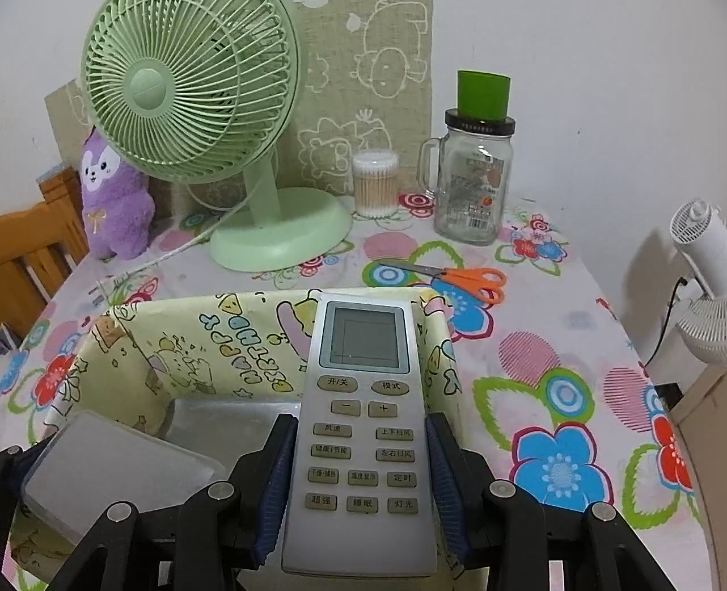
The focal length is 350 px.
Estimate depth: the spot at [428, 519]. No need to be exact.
8cm
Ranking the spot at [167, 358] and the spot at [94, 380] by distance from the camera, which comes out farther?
the spot at [167, 358]
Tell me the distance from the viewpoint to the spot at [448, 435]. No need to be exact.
10cm
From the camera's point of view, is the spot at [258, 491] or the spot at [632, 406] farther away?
the spot at [632, 406]
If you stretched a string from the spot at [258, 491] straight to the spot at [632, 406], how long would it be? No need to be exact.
28cm
